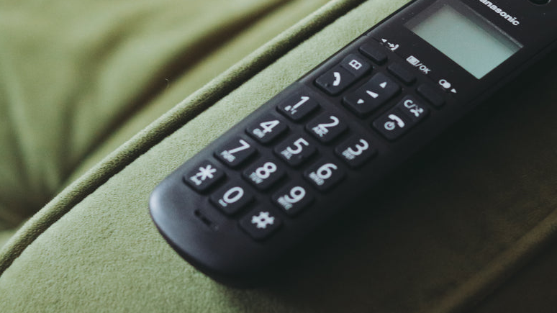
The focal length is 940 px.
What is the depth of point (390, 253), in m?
0.26
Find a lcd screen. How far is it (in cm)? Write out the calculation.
Position in the image: (463, 36)
Edges: (419, 14), (506, 57)
Apparent size = sqrt((506 - 419)**2 + (57 - 14)**2) = 97 px
Physical size ~ 3.1 cm
Depth = focal length * physical size / apparent size = 940 * 3.1 / 97 = 30.0 cm
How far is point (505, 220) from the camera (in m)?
0.27
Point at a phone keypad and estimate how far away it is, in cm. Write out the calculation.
Position in the image: (314, 139)
Edges: (214, 204), (416, 73)
Apparent size = sqrt((416 - 214)**2 + (204 - 73)**2) = 241 px
Physical size ~ 7.3 cm
Depth = focal length * physical size / apparent size = 940 * 7.3 / 241 = 28.5 cm
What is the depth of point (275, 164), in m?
0.28
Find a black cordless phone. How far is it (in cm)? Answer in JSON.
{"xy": [367, 114], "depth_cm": 28.9}
